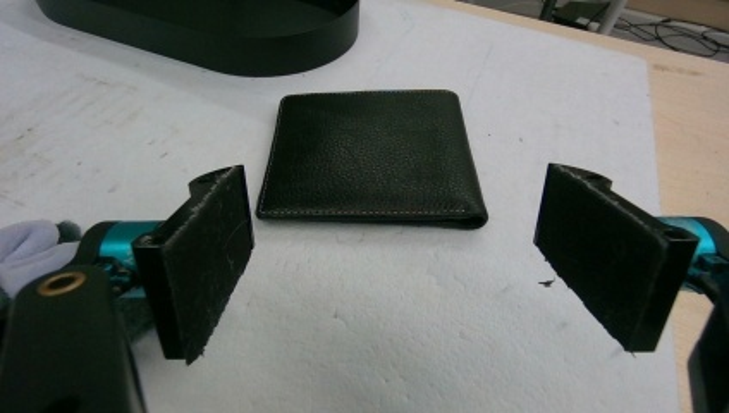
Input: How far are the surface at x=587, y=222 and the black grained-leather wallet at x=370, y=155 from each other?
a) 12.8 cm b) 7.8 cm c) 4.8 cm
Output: a)
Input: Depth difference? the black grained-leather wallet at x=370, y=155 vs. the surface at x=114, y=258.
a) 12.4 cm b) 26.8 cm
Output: a)
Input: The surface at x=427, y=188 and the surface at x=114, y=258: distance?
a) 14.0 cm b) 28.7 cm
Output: a)
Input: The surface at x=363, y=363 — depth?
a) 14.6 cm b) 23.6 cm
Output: a)
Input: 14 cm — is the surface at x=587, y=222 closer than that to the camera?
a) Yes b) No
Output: a)
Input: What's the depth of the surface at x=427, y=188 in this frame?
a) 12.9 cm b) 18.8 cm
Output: b)
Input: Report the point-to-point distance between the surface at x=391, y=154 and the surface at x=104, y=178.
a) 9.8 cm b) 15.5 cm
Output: b)
